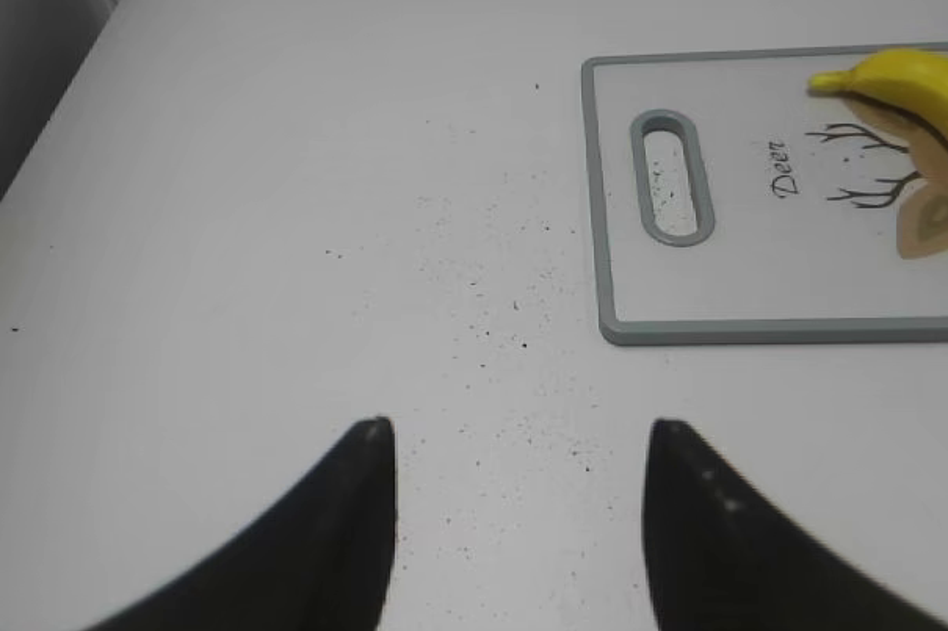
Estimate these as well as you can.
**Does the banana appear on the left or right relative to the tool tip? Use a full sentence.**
From the hand's current position, the banana is to the right.

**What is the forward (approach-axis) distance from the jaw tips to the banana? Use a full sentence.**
The axial distance from the jaws to the banana is 36.4 cm.

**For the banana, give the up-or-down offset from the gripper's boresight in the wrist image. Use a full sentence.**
In the end effector's frame, the banana's up/down displacement from the approach line is 1.7 cm up.

